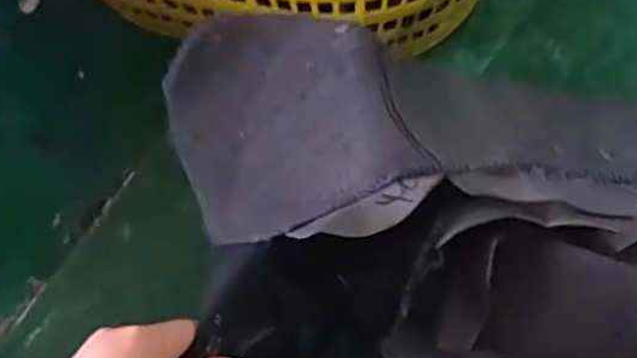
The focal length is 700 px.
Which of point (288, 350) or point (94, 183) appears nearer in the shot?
point (288, 350)

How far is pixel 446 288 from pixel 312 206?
11.3 centimetres

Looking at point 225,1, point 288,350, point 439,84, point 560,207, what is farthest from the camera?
point 225,1

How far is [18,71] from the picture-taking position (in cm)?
85.0

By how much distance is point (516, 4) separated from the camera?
835mm

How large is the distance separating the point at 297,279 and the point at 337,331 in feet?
0.132

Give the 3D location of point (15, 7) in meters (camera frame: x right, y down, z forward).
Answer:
(-0.385, -0.217, 0.890)

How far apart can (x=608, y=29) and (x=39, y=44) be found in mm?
691

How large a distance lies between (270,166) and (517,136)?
0.186 meters

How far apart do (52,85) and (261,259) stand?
0.521 m

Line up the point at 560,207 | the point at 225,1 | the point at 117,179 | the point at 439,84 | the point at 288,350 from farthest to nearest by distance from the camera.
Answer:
1. the point at 117,179
2. the point at 225,1
3. the point at 439,84
4. the point at 560,207
5. the point at 288,350

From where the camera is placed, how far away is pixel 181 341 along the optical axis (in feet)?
1.230

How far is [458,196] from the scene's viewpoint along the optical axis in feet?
1.536

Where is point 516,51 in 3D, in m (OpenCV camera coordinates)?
(0.229, -0.148, 0.799)

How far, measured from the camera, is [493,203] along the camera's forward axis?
1.571ft

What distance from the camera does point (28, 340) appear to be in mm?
712

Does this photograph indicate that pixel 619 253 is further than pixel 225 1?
No

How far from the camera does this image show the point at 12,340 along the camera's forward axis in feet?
2.358

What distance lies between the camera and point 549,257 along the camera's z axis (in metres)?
0.514

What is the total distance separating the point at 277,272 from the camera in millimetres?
428

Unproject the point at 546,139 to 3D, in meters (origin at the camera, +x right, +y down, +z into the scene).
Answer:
(0.171, -0.029, 0.518)

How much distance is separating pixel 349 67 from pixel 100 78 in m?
0.419

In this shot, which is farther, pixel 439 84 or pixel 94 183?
pixel 94 183
